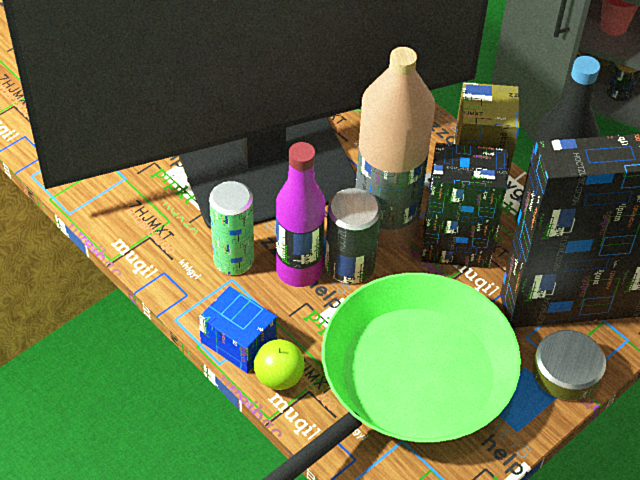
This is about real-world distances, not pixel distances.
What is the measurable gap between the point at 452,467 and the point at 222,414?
1164mm

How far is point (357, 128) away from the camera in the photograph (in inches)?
72.33

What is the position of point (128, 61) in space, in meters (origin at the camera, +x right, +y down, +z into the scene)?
(-0.226, -0.211, 1.526)

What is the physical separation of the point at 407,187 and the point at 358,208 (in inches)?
2.79

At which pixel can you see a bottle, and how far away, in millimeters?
[396,146], 1548 millimeters

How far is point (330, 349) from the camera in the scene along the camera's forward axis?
5.161ft

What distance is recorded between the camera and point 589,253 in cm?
152.5

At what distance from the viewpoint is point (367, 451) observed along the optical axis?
152.7cm

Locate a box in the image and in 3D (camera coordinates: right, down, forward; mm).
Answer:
[237,328], at (-100, 107, 1558)

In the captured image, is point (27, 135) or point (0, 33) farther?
point (0, 33)

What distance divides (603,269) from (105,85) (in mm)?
637

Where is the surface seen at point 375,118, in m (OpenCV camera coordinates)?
(0.066, -0.144, 1.529)

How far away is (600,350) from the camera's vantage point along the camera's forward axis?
62.19 inches

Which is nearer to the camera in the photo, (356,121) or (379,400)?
(379,400)

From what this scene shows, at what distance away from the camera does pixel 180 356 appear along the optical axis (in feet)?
8.870

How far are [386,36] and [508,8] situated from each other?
1415mm

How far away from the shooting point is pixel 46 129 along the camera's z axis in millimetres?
1564

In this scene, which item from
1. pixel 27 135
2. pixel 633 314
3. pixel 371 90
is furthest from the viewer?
pixel 27 135

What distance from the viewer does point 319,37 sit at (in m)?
1.611
